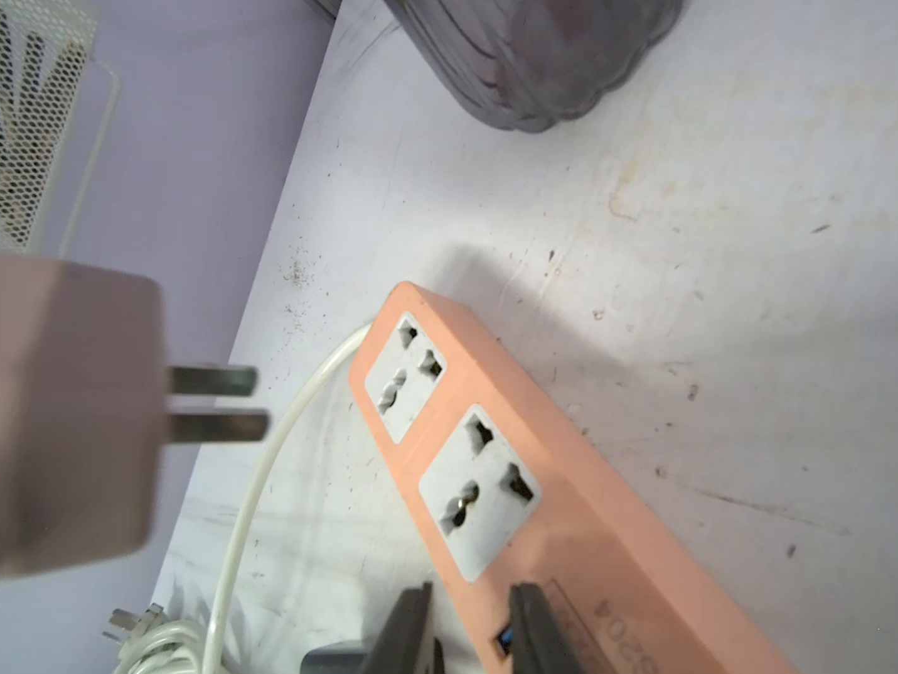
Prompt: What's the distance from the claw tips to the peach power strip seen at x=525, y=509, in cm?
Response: 2.5cm

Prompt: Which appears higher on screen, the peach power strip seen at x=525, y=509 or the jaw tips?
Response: the peach power strip seen at x=525, y=509

